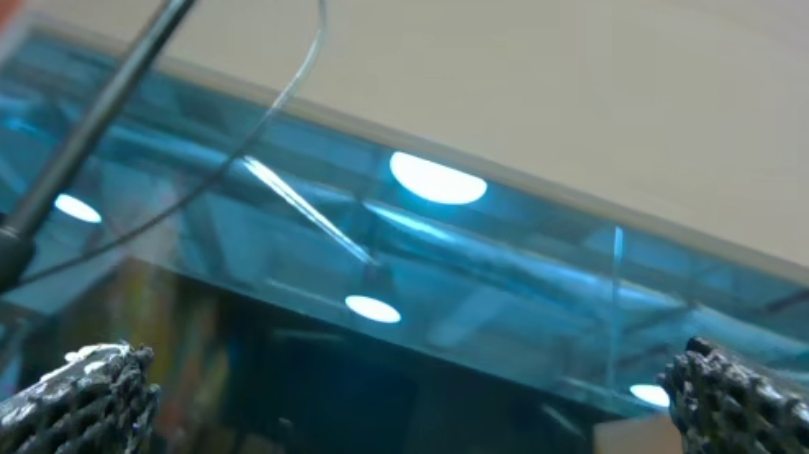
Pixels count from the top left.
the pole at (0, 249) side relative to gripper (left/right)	left
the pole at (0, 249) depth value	31 cm
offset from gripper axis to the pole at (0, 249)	left: 24 cm; down: 9 cm
